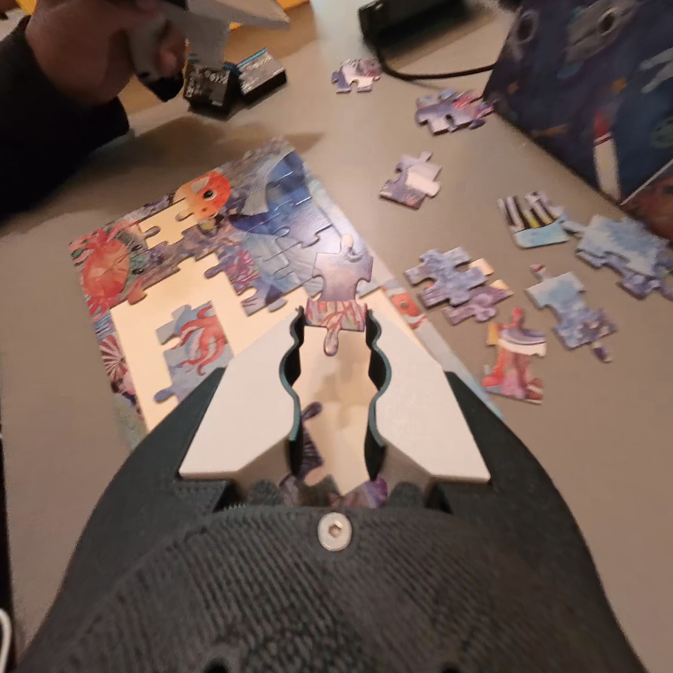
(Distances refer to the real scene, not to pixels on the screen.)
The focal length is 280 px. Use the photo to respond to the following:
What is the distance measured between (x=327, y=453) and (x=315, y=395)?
1.43 inches

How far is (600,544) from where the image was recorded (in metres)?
0.15

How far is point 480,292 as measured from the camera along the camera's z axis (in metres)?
0.20

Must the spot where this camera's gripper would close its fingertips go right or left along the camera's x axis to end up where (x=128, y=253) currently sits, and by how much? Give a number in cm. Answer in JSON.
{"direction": "left", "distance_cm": 17.7}

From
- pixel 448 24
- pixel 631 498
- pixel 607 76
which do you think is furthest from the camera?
pixel 448 24

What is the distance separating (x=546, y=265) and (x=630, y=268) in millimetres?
50

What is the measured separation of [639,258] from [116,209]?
1.364 ft

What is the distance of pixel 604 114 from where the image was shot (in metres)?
0.19

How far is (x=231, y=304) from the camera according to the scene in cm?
21.5

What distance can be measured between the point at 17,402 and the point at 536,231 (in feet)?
1.31

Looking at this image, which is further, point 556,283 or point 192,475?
point 556,283

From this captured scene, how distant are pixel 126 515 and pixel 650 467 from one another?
0.24 metres

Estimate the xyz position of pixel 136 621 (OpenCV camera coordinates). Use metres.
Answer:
(-0.028, 0.041, 0.040)

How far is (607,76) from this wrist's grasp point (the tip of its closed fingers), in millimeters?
234

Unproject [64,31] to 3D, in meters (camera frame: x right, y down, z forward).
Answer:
(-0.185, -0.208, 0.192)

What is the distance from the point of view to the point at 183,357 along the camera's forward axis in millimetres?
204

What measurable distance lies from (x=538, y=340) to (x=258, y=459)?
191 mm

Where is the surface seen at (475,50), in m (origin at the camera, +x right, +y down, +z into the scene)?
(0.137, -0.281, 0.278)

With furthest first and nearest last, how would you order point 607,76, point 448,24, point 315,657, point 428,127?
1. point 448,24
2. point 428,127
3. point 607,76
4. point 315,657

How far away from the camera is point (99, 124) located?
257 mm

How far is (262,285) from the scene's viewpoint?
21.6 cm

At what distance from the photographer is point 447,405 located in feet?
0.26

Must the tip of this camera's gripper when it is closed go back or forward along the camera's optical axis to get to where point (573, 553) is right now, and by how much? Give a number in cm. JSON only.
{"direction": "back", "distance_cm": 10.2}

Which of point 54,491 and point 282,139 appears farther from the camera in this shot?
point 282,139

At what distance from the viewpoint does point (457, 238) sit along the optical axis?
0.21 metres

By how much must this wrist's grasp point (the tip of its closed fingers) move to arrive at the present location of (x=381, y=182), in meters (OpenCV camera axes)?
(0.038, -0.115, 0.085)
